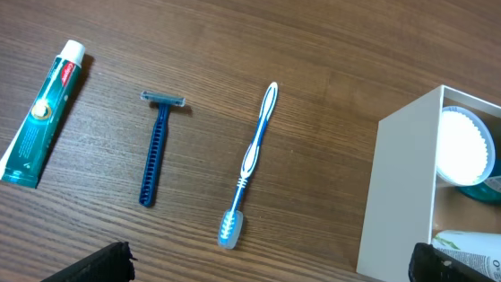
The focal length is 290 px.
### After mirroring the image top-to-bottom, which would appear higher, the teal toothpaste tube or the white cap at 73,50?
the teal toothpaste tube

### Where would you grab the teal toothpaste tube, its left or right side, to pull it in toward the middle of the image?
right

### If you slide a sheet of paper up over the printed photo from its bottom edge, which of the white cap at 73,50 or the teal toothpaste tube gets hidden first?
the teal toothpaste tube

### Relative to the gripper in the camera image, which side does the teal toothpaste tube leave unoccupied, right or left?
right

